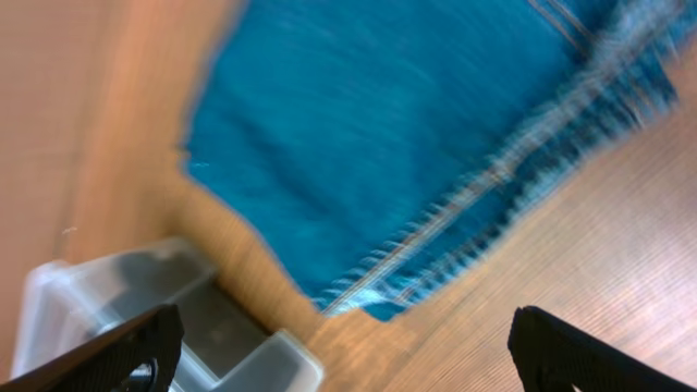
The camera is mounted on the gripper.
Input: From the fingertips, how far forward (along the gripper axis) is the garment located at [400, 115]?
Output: roughly 17.4 centimetres
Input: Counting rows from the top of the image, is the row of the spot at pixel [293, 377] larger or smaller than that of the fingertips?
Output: larger
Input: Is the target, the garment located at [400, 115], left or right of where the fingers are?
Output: right
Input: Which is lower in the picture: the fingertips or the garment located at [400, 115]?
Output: the fingertips
